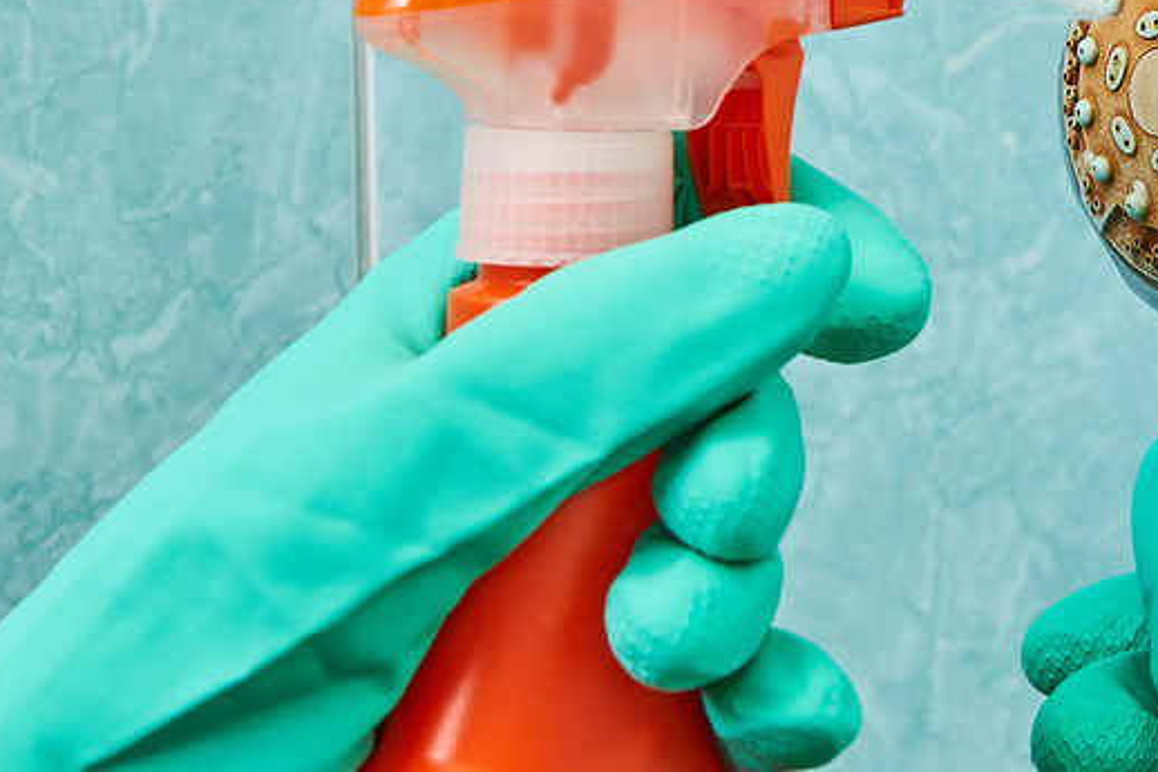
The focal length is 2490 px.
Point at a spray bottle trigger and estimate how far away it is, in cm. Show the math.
Pixel: (750, 135)
Endpoints: (716, 213), (790, 39)
Span in pixels = sqrt((790 - 716)**2 + (213 - 39)**2) = 189 px
Physical span ~ 3.5 cm
Distance from the camera = focal length * physical span / span in pixels = 2490 * 3.5 / 189 = 46.1 cm
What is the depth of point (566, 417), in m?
0.409
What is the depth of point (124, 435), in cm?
52.7
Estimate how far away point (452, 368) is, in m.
0.410
